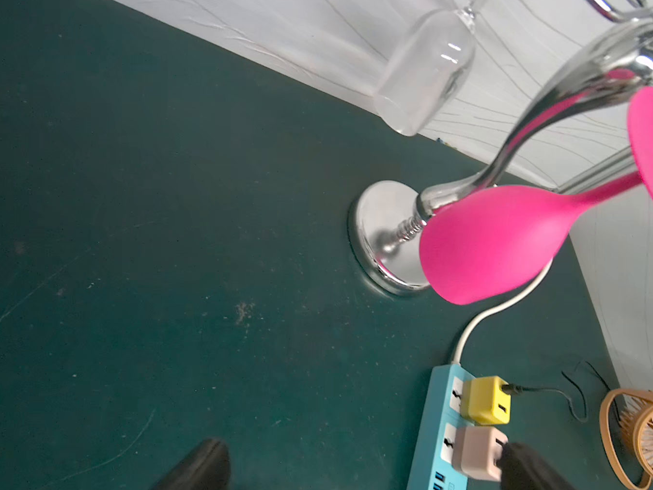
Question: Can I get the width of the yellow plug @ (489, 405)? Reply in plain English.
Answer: My estimate is 5.1 cm.

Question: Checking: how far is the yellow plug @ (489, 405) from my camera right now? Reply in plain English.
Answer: Depth: 33.6 cm.

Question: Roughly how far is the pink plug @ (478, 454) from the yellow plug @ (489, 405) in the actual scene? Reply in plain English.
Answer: About 4.6 cm apart.

